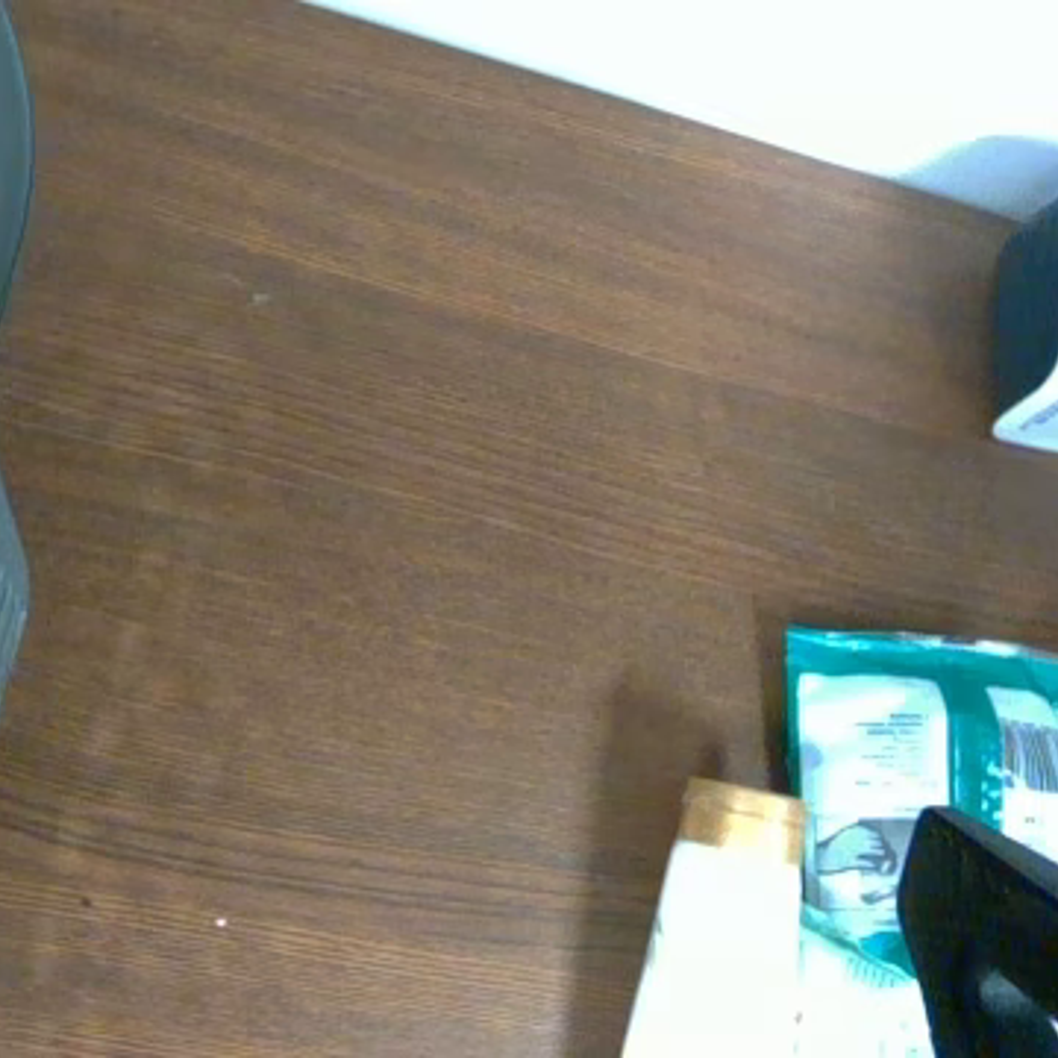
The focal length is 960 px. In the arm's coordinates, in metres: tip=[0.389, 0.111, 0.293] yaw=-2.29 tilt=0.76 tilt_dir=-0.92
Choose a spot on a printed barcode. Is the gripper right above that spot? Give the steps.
Printed barcode: at (1038, 747)
Spot straight below the gripper: (293, 824)
Error right in the picture ≈ 0.313 m
Error up in the picture ≈ 0.032 m
Picture right, in the arm's axes = (cos(yaw), sin(yaw)) = (cos(-2.29), sin(-2.29)) = (-0.659, -0.752)
Picture up, in the arm's axes = (-sin(yaw), cos(yaw)) = (0.752, -0.659)
Move = error right × picture right + error up × picture up = 0.313 × (-0.659, -0.752) + 0.032 × (0.752, -0.659) = (-0.182, -0.256) m
New position = tip + move = (0.389, 0.111) + (-0.182, -0.256) = (0.207, -0.145) m
Length of the move = √((-0.182)² + (-0.256)²) = 0.314 m
Lined up (within 0.02 m)? 0.314 ≥ 0.02, so no
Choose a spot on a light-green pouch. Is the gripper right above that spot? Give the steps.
Light-green pouch: at (936, 721)
Spot straight below the gripper: (293, 824)
Error right in the picture ≈ 0.274 m
Error up in the picture ≈ 0.043 m
Picture right, in the arm's axes = (cos(yaw), sin(yaw)) = (cos(-2.29), sin(-2.29)) = (-0.659, -0.752)
Picture up, in the arm's axes = (-sin(yaw), cos(yaw)) = (0.752, -0.659)
Move = error right × picture right + error up × picture up = 0.274 × (-0.659, -0.752) + 0.043 × (0.752, -0.659) = (-0.148, -0.234) m
New position = tip + move = (0.389, 0.111) + (-0.148, -0.234) = (0.241, -0.123) m
Length of the move = √((-0.148)² + (-0.234)²) = 0.277 m
Lined up (within 0.02 m)? 0.277 ≥ 0.02, so no
